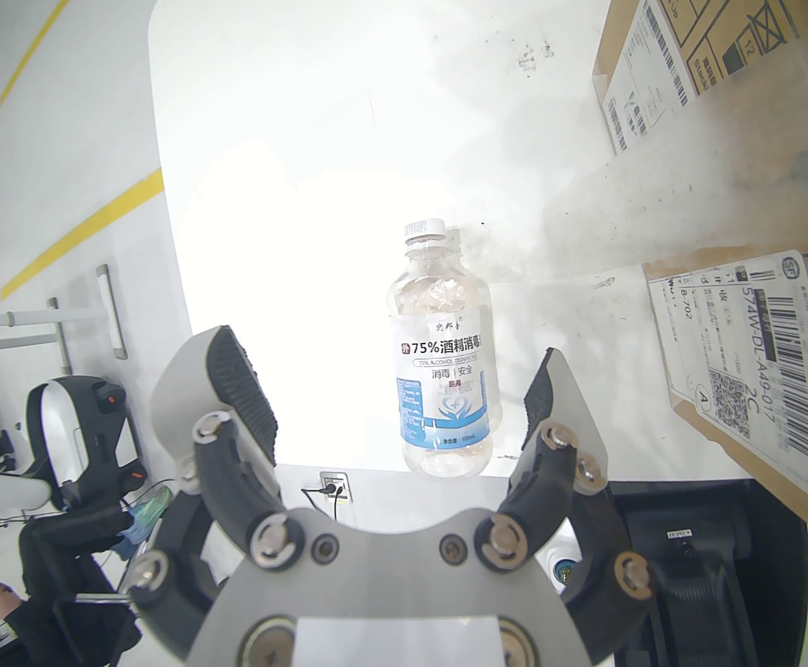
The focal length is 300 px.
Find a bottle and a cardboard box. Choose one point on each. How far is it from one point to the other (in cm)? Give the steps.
Bottle: at (450, 408), depth ≈ 19.4 cm
Cardboard box: at (663, 52), depth ≈ 10.9 cm
Difference in the image plane ≈ 18.2 cm
Depth difference = 19.4 - 10.9 = 8.5 cm
Distance = √(difference in the image plane² + depth difference²) = √(18.2² + 8.5²) = 20.1 cm
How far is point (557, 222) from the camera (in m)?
0.209
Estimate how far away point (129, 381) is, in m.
1.431
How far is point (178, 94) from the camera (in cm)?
32.2
